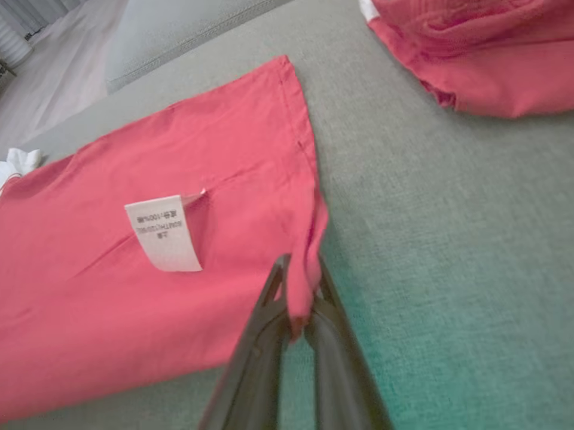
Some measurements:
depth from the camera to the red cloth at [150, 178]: 21.2 cm
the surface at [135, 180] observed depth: 21.7 cm
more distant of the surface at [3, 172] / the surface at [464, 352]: The surface at [3, 172]
